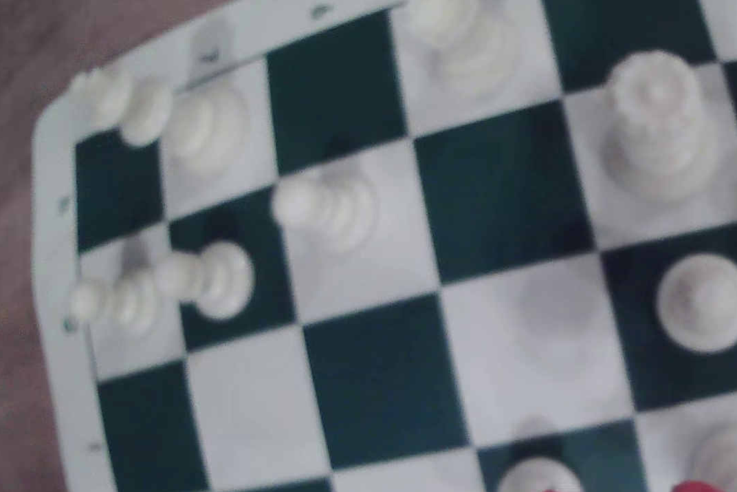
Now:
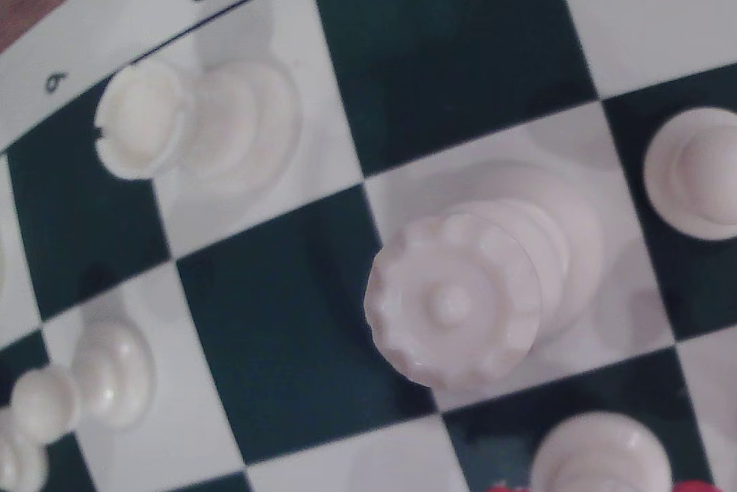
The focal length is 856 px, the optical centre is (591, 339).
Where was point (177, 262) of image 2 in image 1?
[414, 139]
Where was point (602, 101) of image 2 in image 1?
[720, 63]
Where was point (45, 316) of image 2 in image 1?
[283, 172]
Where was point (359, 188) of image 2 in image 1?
[559, 102]
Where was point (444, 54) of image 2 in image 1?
[622, 25]
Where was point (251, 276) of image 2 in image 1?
[472, 152]
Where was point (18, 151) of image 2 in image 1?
[276, 57]
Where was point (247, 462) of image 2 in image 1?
[442, 285]
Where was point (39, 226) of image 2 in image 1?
[290, 109]
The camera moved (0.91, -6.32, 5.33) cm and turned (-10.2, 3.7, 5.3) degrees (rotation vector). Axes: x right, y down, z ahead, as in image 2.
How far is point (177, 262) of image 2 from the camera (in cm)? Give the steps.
Same point in image 1: (414, 139)
Lens distortion: too large to triangulate
Depth ~ 12.7 cm
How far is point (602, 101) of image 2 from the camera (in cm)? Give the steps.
Same point in image 1: (720, 63)
Lens distortion: too large to triangulate
Depth ~ 11.9 cm
